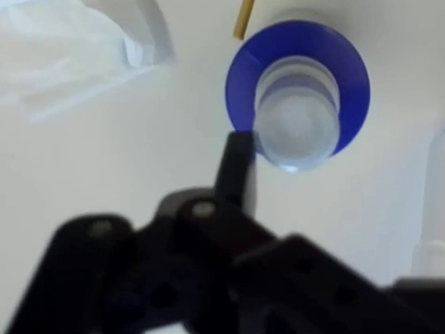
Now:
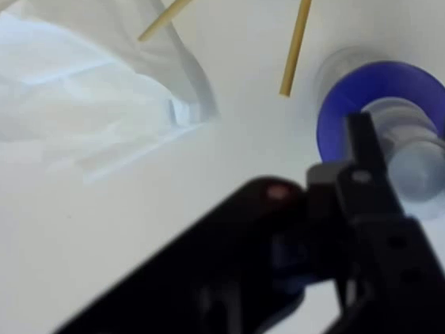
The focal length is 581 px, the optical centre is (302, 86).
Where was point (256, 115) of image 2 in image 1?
[214, 60]
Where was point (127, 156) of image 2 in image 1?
[76, 95]
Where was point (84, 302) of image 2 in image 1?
[27, 244]
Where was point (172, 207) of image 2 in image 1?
[122, 152]
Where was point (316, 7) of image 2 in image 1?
out of view
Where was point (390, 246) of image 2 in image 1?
on the gripper
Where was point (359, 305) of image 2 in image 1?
on the gripper
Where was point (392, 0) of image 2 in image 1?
out of view
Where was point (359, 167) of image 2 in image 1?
on the gripper
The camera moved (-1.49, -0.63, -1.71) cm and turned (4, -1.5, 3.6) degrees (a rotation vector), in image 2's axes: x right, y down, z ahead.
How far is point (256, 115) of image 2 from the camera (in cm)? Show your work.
Same point in image 1: (214, 60)
Lens distortion: small
Without the rotation = (214, 60) rotated by (-4, 1.5, -3.6) degrees = (229, 106)
Parallax in x = 229 - 256 = -27 px
Pixels from centre = 229 - 302 = -73 px
Depth = (focal length * move right - pixels from centre * move ahead) / parallax = (581 * (-1.49) - (-73) * (-1.71)) / (-27) = (-865.69 - 124.83) / (-27) = -990.52 / (-27) = 36.7 cm
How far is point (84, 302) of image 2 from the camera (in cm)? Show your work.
Same point in image 1: (27, 244)
Lens distortion: small
Without the rotation = (27, 244) rotated by (-4, 1.5, -3.6) degrees = (51, 303)
Parallax in x = 51 - 84 = -33 px
Pixels from centre = 51 - 302 = -251 px
Depth = (focal length * move right - pixels from centre * move ahead) / parallax = (581 * (-1.49) - (-251) * (-1.71)) / (-33) = (-865.69 - 429.21) / (-33) = -1294.9 / (-33) = 39.2 cm
